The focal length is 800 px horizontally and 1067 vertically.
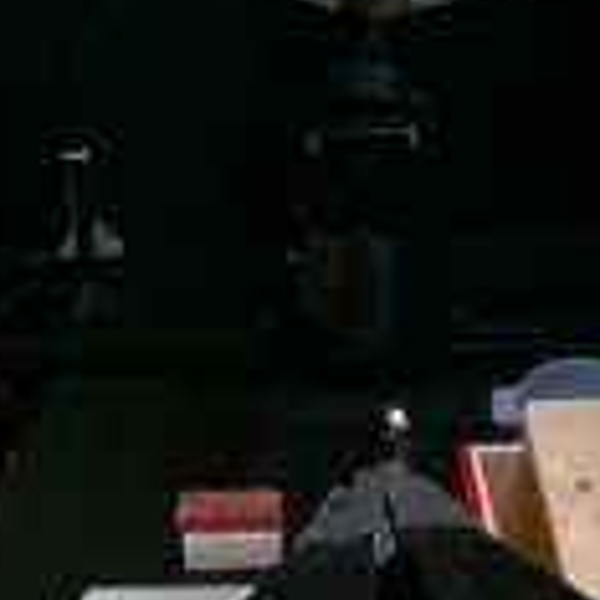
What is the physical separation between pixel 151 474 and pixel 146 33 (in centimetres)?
41.0

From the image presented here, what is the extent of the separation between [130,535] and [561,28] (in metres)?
0.613

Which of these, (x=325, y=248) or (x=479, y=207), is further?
(x=479, y=207)

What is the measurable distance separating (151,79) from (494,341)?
0.430m

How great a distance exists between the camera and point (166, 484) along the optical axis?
24.42 inches

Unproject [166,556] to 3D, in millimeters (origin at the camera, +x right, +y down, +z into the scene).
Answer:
(-94, 136, 560)

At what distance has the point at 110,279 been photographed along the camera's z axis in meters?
0.884

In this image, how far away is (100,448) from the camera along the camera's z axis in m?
0.657

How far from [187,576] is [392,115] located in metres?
0.325

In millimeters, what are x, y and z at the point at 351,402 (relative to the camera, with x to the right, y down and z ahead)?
(45, 67, 691)

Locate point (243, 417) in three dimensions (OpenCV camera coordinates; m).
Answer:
(-0.048, 0.076, 0.683)

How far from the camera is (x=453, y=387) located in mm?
707

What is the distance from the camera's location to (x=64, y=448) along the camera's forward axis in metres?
0.659

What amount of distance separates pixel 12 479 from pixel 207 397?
0.169 m

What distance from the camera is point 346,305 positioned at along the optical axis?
2.321 ft

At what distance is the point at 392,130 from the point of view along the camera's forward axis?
2.190ft

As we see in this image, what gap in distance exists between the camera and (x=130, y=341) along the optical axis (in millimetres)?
764

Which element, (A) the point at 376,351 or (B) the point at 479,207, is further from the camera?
(B) the point at 479,207

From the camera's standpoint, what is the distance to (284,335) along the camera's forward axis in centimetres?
75.5
